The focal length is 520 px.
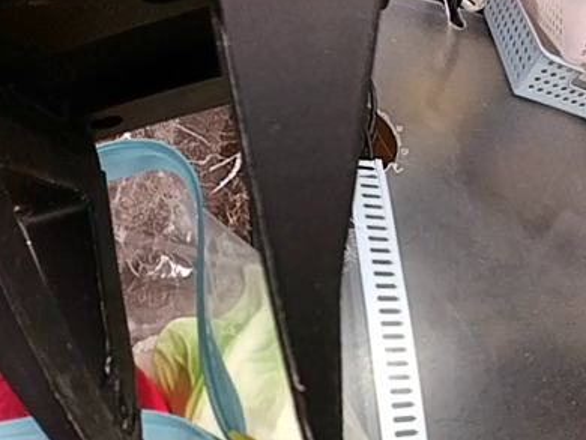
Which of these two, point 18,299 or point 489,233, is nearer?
point 18,299

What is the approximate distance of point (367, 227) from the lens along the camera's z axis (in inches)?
17.39

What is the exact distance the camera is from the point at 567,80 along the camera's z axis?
57.3cm

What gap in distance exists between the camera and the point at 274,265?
62mm

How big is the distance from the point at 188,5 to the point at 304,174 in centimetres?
3.1

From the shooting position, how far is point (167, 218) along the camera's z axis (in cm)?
40.1

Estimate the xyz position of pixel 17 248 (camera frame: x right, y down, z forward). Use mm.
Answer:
(-37, 3, 63)

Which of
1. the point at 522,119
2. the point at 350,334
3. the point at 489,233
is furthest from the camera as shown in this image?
the point at 522,119

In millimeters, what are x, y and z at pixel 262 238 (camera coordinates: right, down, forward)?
(-4, 2, 62)

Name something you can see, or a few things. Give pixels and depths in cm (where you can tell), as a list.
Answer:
- zip-top bag [160,259]: 38.1 cm
- blue zipper [173,436]

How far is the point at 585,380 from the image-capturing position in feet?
1.370

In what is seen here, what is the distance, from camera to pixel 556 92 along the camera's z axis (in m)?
0.596

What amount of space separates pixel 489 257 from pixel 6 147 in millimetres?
455

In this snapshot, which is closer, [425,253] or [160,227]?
[160,227]

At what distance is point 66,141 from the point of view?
0.094 m

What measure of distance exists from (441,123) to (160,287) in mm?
347

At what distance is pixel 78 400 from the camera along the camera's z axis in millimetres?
67

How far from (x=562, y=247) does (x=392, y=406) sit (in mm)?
274
